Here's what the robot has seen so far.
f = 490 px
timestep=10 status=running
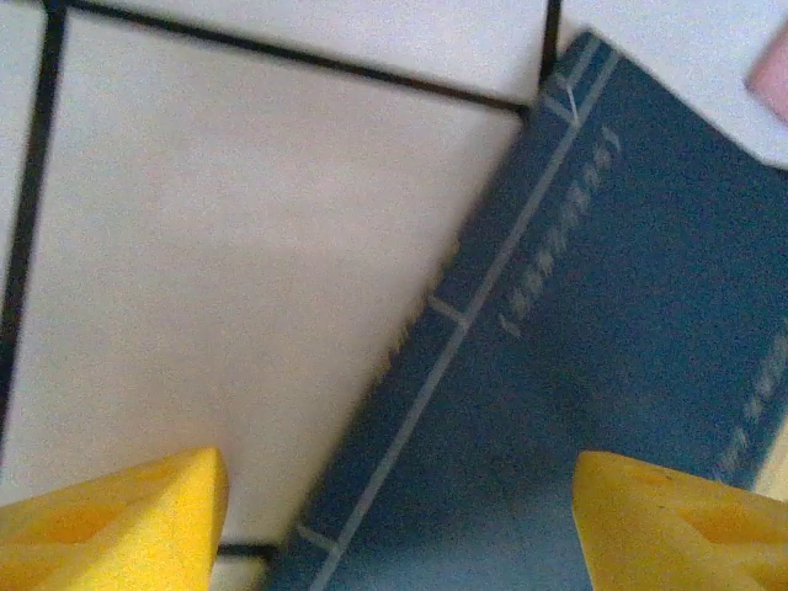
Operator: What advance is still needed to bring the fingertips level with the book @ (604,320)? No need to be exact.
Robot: about 24 millimeters
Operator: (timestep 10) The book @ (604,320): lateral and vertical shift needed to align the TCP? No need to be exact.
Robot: right 45 millimeters, then up 21 millimeters
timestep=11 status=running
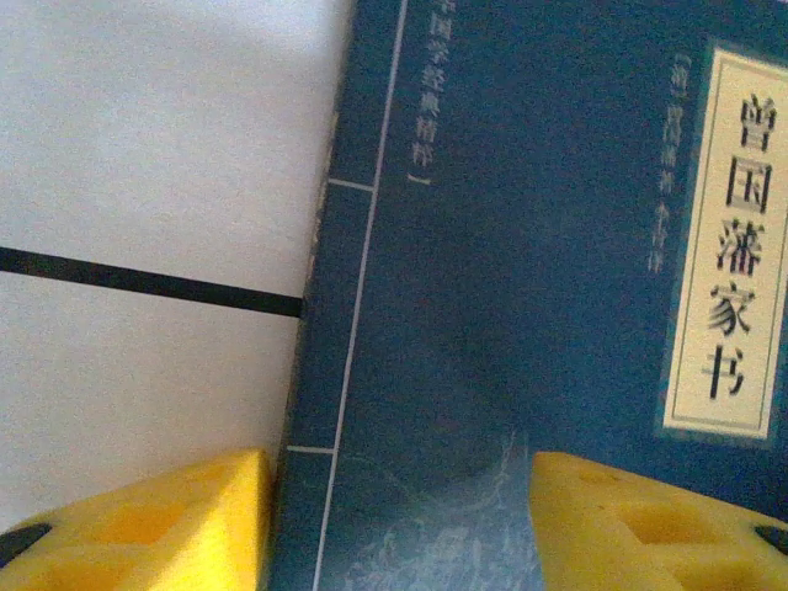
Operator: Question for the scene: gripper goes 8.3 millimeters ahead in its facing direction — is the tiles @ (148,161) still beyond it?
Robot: yes
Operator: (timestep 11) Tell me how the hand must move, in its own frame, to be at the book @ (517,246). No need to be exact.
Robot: right 25 millimeters, then up 37 millimeters, then forward 27 millimeters
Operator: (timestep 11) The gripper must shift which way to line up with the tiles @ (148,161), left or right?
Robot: left
